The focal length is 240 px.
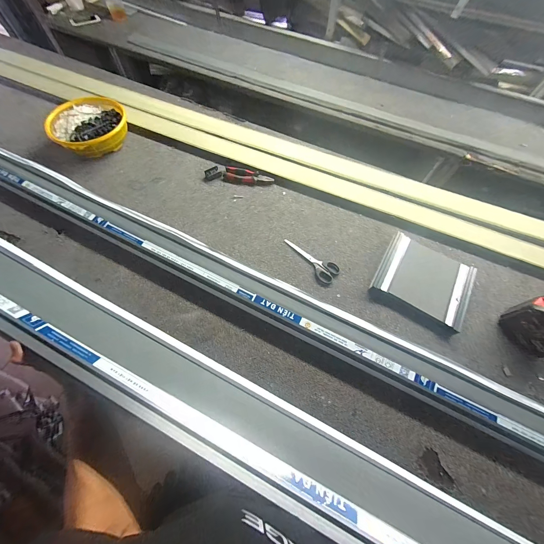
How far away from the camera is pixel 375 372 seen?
52.2 centimetres

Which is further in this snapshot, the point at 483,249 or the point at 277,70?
the point at 277,70

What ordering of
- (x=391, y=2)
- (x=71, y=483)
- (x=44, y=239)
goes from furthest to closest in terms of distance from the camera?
(x=391, y=2) → (x=44, y=239) → (x=71, y=483)

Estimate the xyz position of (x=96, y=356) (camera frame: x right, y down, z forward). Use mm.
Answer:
(-290, 141, 398)

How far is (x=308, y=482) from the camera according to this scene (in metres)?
0.332

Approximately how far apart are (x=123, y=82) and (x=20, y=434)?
1.864 metres

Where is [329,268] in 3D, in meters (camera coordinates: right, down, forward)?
(0.155, -0.010, 0.649)

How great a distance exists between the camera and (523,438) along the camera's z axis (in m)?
0.474

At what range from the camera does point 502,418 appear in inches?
19.10

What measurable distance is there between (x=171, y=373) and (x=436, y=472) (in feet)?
1.780

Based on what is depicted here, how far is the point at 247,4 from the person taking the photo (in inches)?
50.60

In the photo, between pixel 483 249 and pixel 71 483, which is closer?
pixel 71 483

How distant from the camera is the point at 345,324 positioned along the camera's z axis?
572 millimetres

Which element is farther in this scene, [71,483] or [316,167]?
[316,167]

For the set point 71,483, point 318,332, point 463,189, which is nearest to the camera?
point 71,483

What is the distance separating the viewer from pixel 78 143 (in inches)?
28.96

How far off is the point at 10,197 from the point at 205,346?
769 millimetres

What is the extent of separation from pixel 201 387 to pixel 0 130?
1224 mm

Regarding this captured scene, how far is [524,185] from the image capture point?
1.088 metres

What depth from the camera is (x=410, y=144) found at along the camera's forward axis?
1218 millimetres

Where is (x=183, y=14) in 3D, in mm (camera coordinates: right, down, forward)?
(-529, -1546, 1441)

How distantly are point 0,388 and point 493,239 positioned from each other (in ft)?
8.490

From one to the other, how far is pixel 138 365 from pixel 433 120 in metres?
1.650
